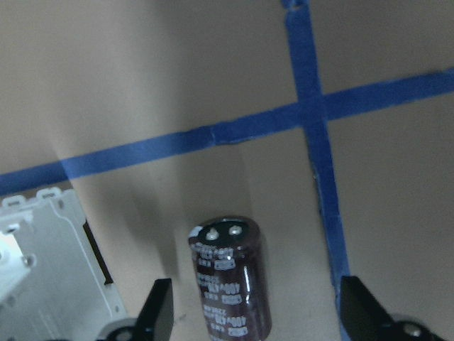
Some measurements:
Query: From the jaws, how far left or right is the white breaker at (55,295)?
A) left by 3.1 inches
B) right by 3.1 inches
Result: A) left by 3.1 inches
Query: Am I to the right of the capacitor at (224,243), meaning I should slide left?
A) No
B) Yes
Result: B) Yes
